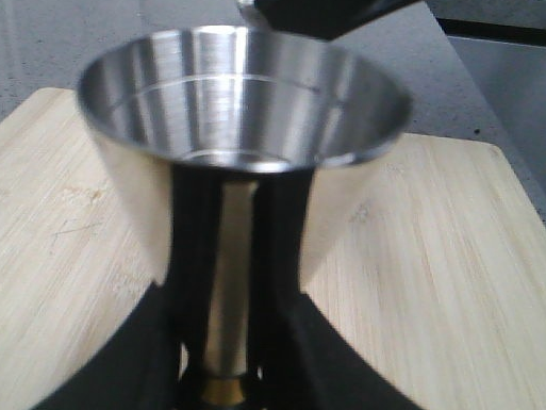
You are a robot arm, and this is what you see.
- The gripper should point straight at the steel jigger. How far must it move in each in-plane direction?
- Right 0.4 centimeters and up 4.1 centimeters.
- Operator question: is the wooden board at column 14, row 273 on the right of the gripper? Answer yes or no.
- No.
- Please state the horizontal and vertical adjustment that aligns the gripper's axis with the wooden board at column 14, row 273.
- Left 7.8 centimeters and down 3.7 centimeters.
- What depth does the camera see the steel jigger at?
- Approx. 9.9 centimeters.
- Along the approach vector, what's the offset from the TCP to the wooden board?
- Approx. 7.4 centimeters.
